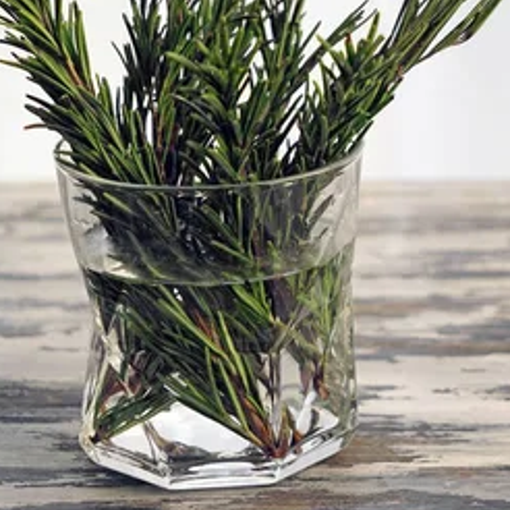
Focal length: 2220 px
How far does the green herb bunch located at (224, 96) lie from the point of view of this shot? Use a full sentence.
In this image, the depth of the green herb bunch located at (224, 96) is roughly 623 mm.

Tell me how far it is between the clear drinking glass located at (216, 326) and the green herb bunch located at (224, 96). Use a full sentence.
Measured point to point, the clear drinking glass located at (216, 326) and the green herb bunch located at (224, 96) are 68 mm apart.

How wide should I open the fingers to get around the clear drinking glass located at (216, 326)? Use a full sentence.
The physical width of the clear drinking glass located at (216, 326) comes out to 87 mm.

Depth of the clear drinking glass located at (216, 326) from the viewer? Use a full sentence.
The camera is separated from the clear drinking glass located at (216, 326) by 638 mm.

